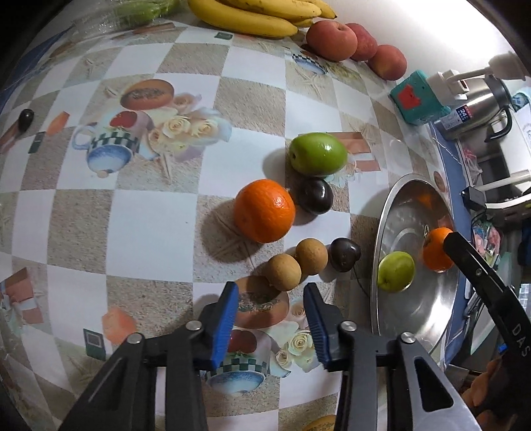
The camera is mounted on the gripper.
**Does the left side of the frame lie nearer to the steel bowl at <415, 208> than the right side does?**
no

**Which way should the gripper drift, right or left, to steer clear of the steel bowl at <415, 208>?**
left

